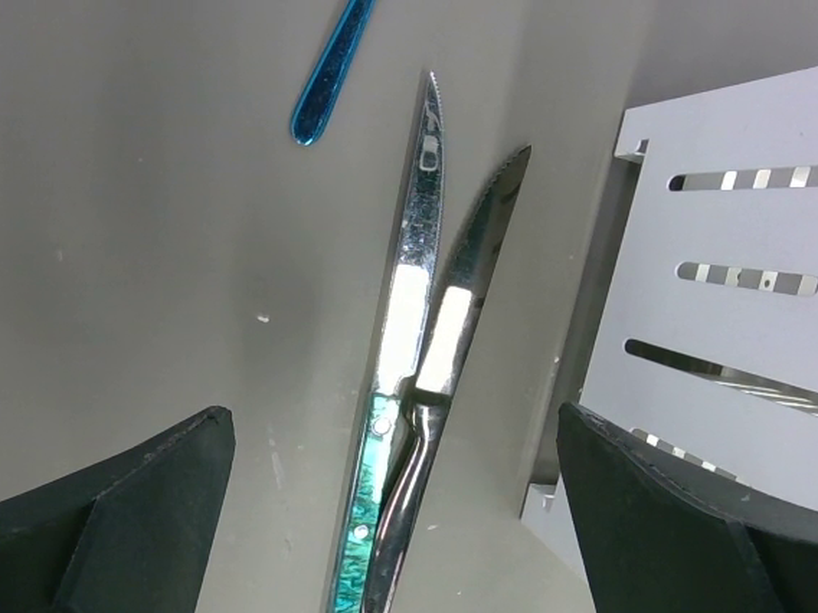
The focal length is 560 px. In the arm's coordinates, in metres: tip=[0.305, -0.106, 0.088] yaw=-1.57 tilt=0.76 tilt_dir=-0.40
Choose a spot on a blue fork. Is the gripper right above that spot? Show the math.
Blue fork: pixel (321, 89)
Spot straight below the gripper: (328, 364)
Error right in the image ≈ -0.002 m
Error up in the image ≈ 0.098 m
Image right, in the arm's axes = (cos(yaw), sin(yaw)) = (cos(-1.57), sin(-1.57)) = (0.001, -1.000)
Image up, in the arm's axes = (-sin(yaw), cos(yaw)) = (1.000, 0.001)
Move = error right · image right + error up · image up = -0.002 · (0.001, -1.000) + 0.098 · (1.000, 0.001) = (0.098, 0.002) m
New position = tip + move = (0.305, -0.106) + (0.098, 0.002) = (0.403, -0.104) m
Length of the move = √(0.098² + 0.002²) = 0.098 m
Lined up (within 0.02 m)? 0.098 ≥ 0.02, so no
